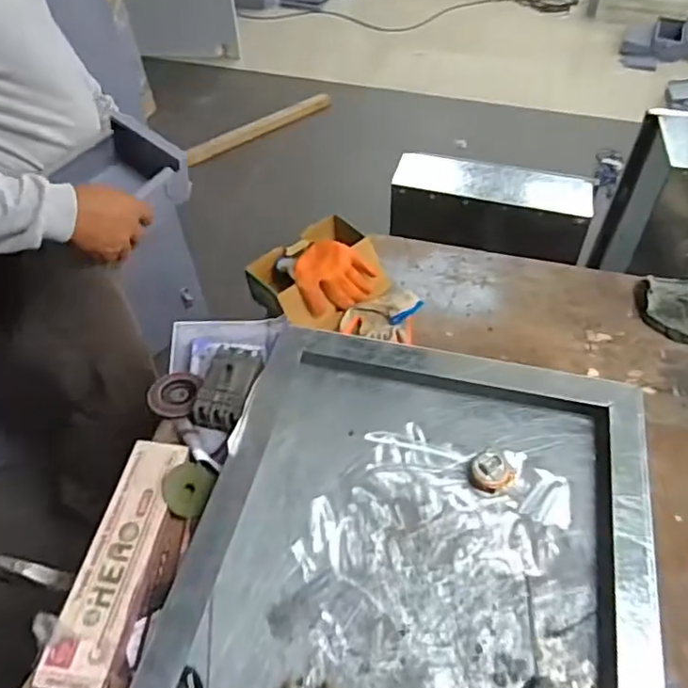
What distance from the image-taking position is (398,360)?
1003mm

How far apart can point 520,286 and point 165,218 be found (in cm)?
116.0

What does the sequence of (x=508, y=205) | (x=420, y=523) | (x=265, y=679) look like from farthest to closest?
(x=508, y=205) > (x=420, y=523) > (x=265, y=679)

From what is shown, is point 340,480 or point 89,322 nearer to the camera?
point 340,480

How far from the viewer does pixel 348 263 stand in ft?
3.758

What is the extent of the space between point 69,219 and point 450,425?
634 mm

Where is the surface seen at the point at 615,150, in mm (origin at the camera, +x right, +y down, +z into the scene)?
(1181, -844, 2448)

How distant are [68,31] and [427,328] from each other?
1006 mm

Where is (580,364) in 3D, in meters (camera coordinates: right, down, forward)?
(0.439, 0.035, 1.082)

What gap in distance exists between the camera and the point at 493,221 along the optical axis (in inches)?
59.84

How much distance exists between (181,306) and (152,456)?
3.548ft

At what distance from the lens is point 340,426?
3.226 feet

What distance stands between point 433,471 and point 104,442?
2.280ft

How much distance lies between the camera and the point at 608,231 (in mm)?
1779

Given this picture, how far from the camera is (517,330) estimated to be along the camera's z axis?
111.8 cm

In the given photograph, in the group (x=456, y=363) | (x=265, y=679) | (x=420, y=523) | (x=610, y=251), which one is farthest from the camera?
(x=610, y=251)

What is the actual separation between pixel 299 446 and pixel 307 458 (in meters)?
0.023

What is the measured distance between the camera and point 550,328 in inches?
44.59

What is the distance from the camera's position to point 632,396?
36.82 inches

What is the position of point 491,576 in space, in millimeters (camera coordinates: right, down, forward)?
(207, 317, 844)

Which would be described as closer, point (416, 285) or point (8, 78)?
point (8, 78)

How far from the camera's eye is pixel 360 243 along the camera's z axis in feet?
3.888

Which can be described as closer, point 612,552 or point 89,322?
point 612,552
